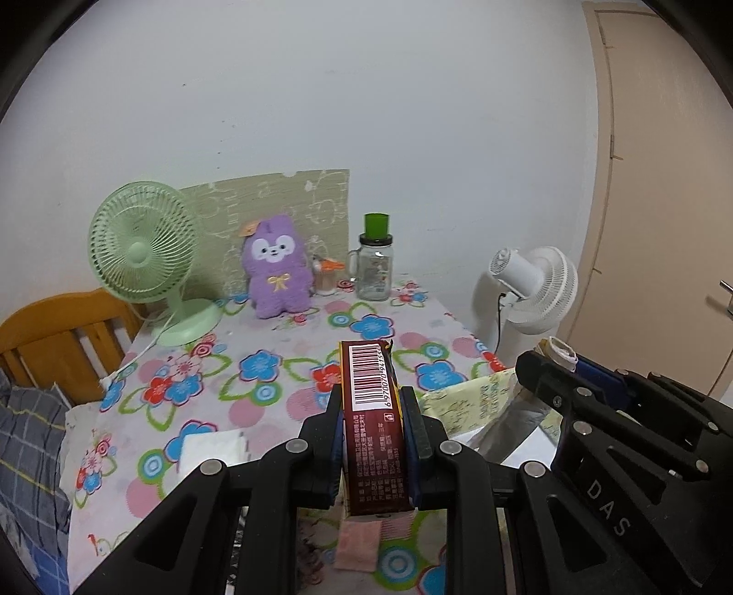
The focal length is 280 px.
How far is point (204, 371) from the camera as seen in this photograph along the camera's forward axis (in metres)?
0.42

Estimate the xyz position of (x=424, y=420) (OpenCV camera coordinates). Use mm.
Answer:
(19, 36, 95)

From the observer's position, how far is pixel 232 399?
37.0cm

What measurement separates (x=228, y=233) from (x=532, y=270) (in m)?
0.82

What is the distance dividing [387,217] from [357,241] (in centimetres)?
16.3

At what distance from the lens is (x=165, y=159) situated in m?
0.43

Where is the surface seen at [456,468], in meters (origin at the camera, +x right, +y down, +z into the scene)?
(0.024, 0.042, 0.069)

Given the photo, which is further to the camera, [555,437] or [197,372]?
[197,372]

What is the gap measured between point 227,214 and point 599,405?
689mm

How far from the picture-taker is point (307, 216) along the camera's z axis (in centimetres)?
62.7

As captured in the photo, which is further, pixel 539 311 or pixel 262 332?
pixel 539 311

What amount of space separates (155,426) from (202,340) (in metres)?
0.22

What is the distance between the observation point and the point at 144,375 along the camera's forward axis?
1.274 ft

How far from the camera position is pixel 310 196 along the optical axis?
1.985 ft

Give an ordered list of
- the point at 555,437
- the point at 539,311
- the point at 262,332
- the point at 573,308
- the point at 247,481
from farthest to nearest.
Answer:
the point at 573,308 → the point at 539,311 → the point at 262,332 → the point at 555,437 → the point at 247,481

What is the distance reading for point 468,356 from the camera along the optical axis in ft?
1.54

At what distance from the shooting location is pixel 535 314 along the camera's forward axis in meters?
0.71

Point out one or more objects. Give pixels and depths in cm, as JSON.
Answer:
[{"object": "flowered table", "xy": [275, 366], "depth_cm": 43.8}, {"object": "small container", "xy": [326, 277], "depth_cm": 62.9}, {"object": "green desk fan", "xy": [142, 256], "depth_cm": 33.2}, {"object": "white folded tissue", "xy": [213, 451], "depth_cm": 26.5}, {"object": "dark red tissue pack", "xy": [374, 426], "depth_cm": 9.5}, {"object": "purple plush toy", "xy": [275, 270], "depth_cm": 54.2}]
